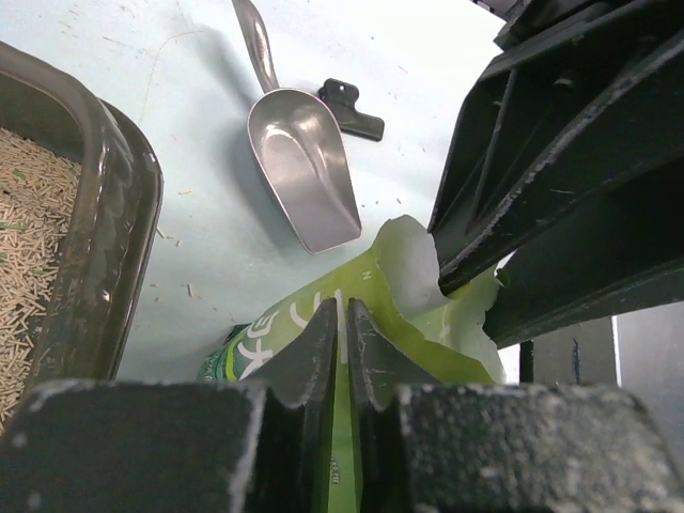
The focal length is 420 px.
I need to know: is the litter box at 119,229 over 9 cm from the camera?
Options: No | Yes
Yes

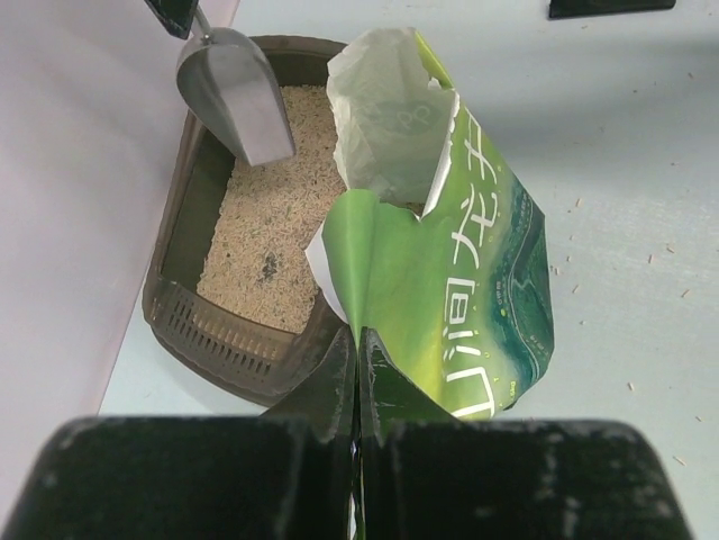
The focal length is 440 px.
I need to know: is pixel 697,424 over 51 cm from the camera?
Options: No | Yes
No

